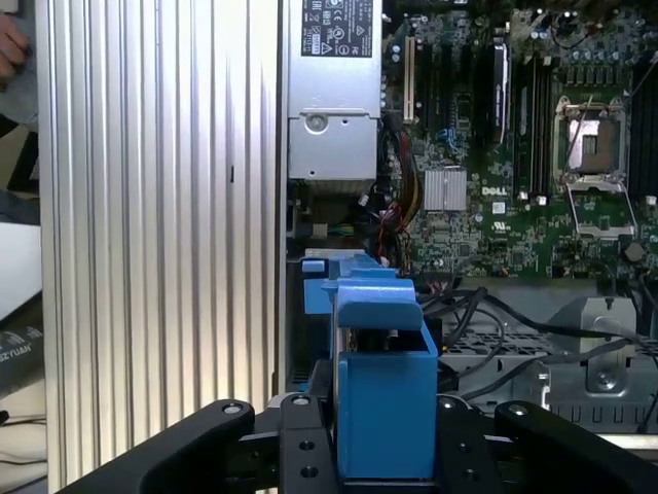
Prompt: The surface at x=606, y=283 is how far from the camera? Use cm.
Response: roughly 44.3 centimetres

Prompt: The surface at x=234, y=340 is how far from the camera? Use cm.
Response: roughly 45.6 centimetres

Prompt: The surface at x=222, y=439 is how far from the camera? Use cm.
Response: roughly 9.8 centimetres

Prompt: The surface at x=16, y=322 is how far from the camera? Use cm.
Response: roughly 49.7 centimetres

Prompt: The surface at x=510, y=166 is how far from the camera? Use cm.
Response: roughly 42.9 centimetres

